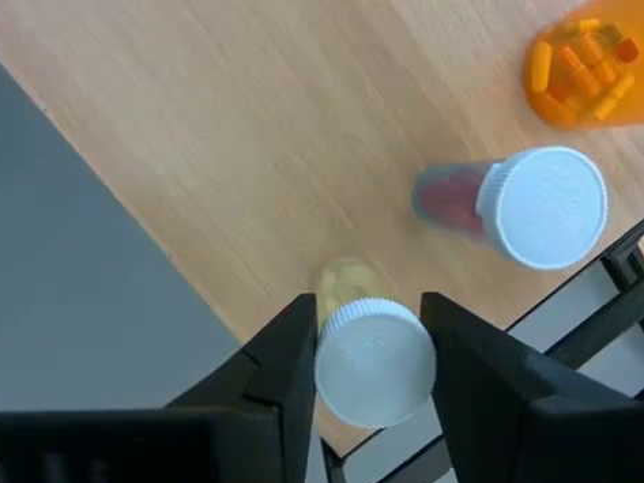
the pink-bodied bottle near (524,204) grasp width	22mm
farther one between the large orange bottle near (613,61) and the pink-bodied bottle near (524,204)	The large orange bottle
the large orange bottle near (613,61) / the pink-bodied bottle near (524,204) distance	54mm
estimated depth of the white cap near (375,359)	92mm
